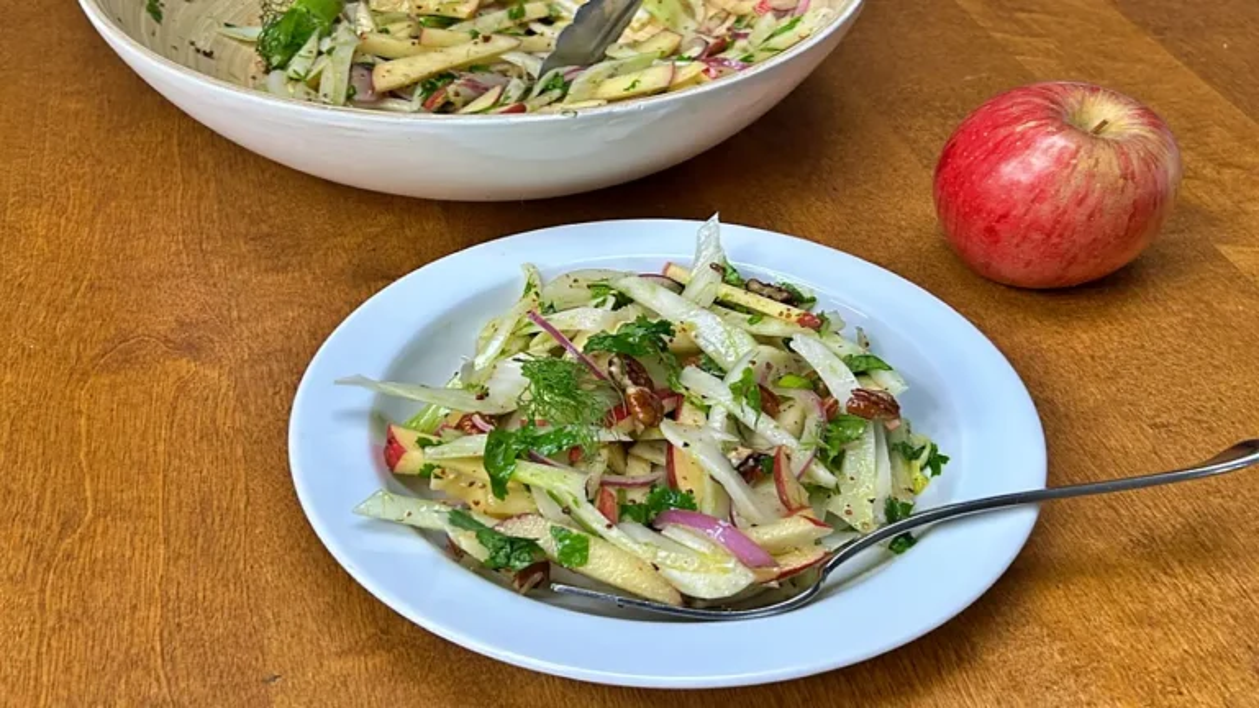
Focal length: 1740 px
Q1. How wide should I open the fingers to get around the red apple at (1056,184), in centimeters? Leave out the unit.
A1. 9

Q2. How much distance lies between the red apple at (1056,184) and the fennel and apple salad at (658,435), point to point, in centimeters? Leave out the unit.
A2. 18

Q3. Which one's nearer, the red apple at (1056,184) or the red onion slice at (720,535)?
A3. red onion slice

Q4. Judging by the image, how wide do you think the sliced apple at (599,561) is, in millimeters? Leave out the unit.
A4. 11

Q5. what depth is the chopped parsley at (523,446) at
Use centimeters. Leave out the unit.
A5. 50

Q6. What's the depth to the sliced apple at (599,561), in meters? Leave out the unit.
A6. 0.48

